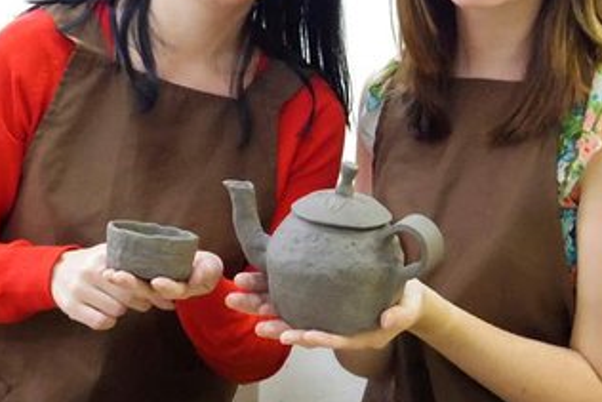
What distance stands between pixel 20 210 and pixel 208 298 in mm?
314

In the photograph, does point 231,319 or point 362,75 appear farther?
point 362,75

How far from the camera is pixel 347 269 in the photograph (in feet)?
3.89

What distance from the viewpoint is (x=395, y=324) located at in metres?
1.25

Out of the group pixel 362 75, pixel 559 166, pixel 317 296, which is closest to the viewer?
pixel 317 296

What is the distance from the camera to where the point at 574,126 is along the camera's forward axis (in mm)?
1471

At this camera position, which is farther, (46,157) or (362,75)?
(362,75)

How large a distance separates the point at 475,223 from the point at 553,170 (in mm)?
124

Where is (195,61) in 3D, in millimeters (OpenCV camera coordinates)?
(-157, -206, 1667)

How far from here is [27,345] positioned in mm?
1617

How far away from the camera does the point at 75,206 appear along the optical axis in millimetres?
1602

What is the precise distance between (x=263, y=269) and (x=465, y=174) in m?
0.37

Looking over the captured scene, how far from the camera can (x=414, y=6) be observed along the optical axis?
157cm

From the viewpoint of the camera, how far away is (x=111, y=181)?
63.0 inches

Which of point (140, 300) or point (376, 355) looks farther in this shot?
point (376, 355)

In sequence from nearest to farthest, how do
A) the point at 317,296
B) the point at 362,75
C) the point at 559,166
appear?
the point at 317,296 → the point at 559,166 → the point at 362,75

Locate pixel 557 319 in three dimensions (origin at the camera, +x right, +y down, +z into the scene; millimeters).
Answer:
(343, 158, 1516)

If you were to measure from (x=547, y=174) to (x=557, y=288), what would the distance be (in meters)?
0.16

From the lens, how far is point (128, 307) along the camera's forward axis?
142cm

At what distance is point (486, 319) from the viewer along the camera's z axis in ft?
4.93

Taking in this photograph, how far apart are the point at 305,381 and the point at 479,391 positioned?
195cm

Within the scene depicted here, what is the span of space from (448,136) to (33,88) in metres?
0.59

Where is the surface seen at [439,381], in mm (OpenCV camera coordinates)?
(185, 242, 1528)
